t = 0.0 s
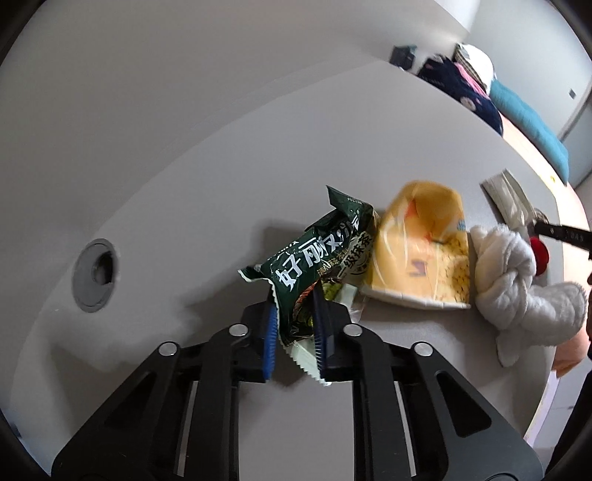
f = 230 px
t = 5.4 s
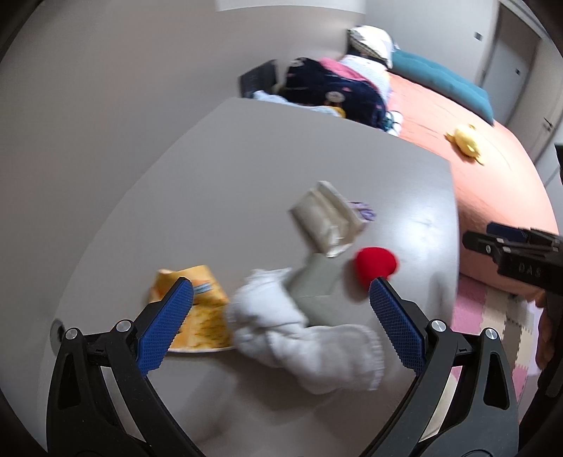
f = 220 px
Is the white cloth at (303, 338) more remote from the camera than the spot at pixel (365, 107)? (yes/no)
No

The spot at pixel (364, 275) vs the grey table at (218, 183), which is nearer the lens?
The spot at pixel (364, 275)

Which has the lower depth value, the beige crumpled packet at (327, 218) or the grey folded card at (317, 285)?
The grey folded card

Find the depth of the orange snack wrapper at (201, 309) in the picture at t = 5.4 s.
~18.1 cm

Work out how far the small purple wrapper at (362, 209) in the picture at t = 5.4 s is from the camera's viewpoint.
~24.4 cm

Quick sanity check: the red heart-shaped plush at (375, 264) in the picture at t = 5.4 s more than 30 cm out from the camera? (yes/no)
No

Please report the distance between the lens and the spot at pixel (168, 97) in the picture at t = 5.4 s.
~28.4 cm

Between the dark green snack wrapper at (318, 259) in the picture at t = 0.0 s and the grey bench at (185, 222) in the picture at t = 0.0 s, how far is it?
~11.1 cm

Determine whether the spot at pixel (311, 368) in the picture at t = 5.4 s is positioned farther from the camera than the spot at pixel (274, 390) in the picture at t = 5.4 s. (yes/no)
No

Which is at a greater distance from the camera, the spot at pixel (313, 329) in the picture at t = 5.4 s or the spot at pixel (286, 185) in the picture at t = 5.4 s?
The spot at pixel (286, 185) in the picture at t = 5.4 s

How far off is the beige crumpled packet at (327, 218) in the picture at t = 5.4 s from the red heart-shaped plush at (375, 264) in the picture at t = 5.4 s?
~7.0 cm

